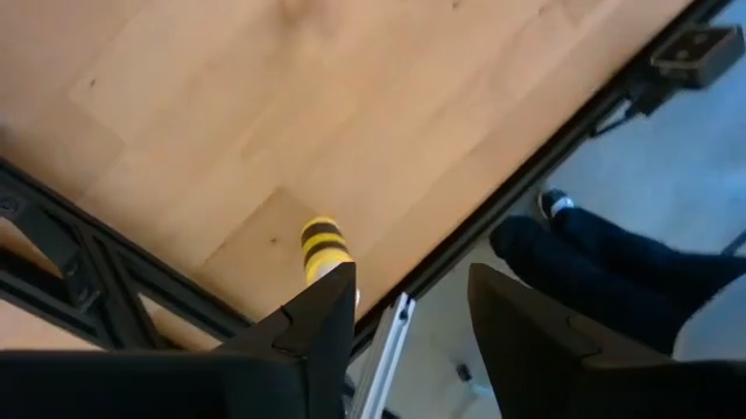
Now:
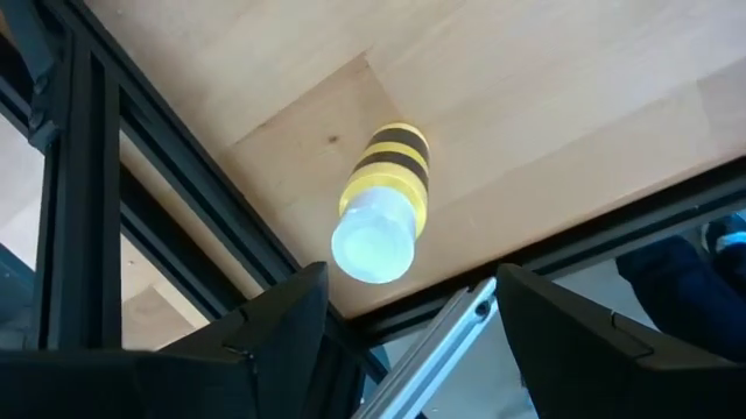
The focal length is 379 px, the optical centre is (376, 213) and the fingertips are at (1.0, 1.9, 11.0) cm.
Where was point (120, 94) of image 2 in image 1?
[120, 256]
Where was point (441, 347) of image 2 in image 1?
[384, 354]
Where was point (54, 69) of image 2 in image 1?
[78, 253]
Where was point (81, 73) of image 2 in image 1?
[93, 251]
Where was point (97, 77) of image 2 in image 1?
[103, 250]
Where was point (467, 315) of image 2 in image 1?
[395, 323]
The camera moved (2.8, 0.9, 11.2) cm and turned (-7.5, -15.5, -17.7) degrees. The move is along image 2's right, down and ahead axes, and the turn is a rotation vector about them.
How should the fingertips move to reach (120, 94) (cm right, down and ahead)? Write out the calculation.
Same point in image 1: (120, 256)
Lens distortion: small
Without the rotation = (120, 256) rotated by (7.5, 15.5, 17.7) degrees = (253, 149)
Parallax in x = 253 − 120 = 133 px
Pixels from centre = 253 − 376 = -123 px
Depth = (focal length × move right − pixels from centre × move ahead) ÷ parallax = (379 × 2.8 − (-123) × 11.2) ÷ 133 = (1061.2 − (-1377.6)) ÷ 133 = 2438.8 ÷ 133 = 18.3 cm
Right of the camera = (x − centre x) × depth ÷ focal length = (120 − 376) × 18.3 ÷ 379 = -12.4 cm
Down from the camera = (y − centre y) × depth ÷ focal length = (94 − 213) × 18.3 ÷ 379 = -5.7 cm
Offset = (right, down, depth) − fingertips = (-12.4, -5.7, 18.3) − (1.0, 1.9, 11.0) = (-13.4, -7.6, 7.3) cm
If I closed now, would that point be between the fingertips? no
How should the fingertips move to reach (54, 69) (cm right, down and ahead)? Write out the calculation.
Same point in image 1: (78, 253)
Lens distortion: small
Without the rotation = (78, 253) rotated by (7.5, 15.5, 17.7) degrees = (223, 136)
Parallax in x = 223 − 54 = 169 px
Pixels from centre = 223 − 376 = -153 px
Depth = (focal length × move right − pixels from centre × move ahead) ÷ parallax = (379 × 2.8 − (-153) × 11.2) ÷ 169 = (1061.2 − (-1713.6)) ÷ 169 = 2774.8 ÷ 169 = 16.4 cm
Right of the camera ≈ -14.1 cm
Down from the camera ≈ -6.3 cm
Offset = (right, down, depth) − fingertips = (-14.1, -6.3, 16.4) − (1.0, 1.9, 11.0) = (-15.1, -8.2, 5.4) cm
If I closed now, would that point be between the fingertips? no
